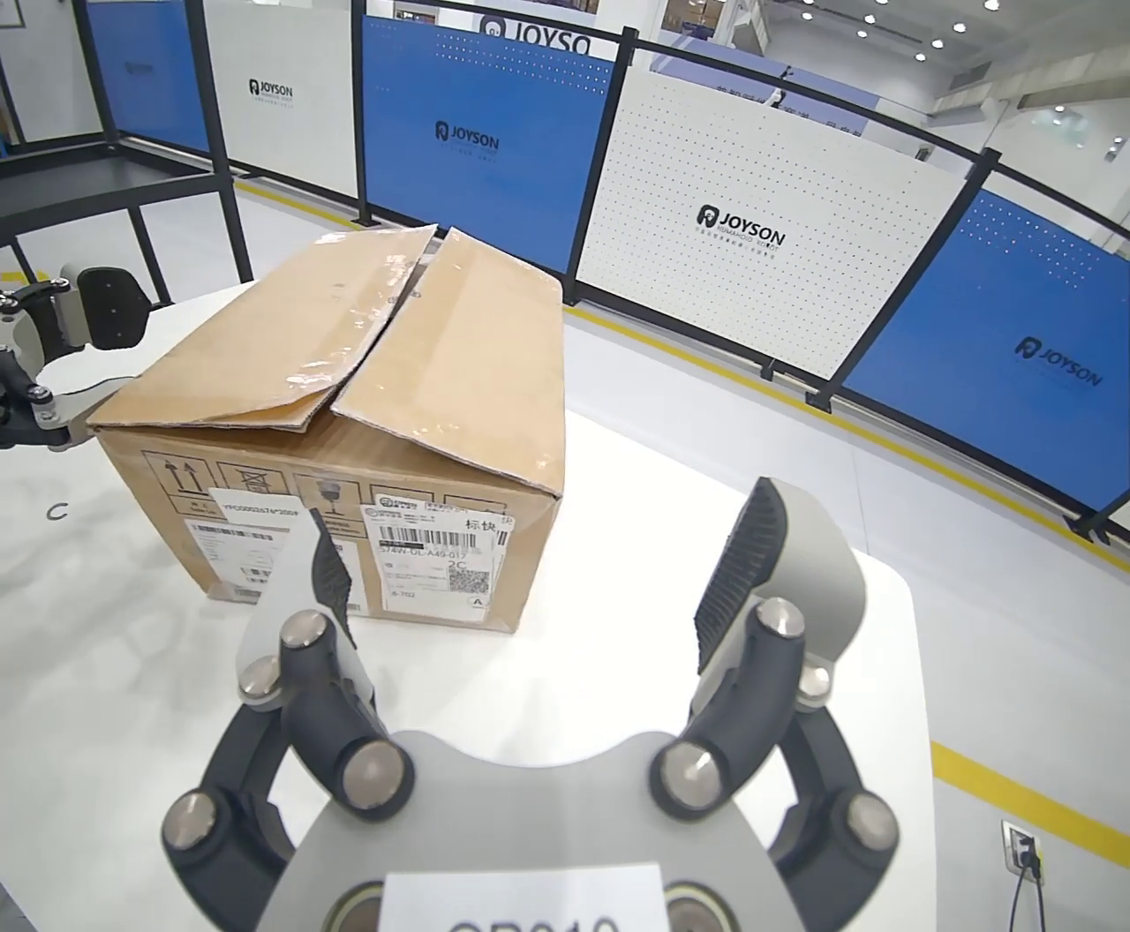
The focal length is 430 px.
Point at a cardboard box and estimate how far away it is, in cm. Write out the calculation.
Location: (366, 387)
Endpoints: (123, 387), (563, 441)
Span in the image = √((563 - 123)² + (441 - 387)²) = 443 px
Actual span ≈ 23.9 cm
Distance = focal length × actual span / span in the image = 430 × 23.9 / 443 = 23.2 cm
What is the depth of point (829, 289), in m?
1.91
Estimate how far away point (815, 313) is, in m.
1.99
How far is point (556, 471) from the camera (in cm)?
23.1
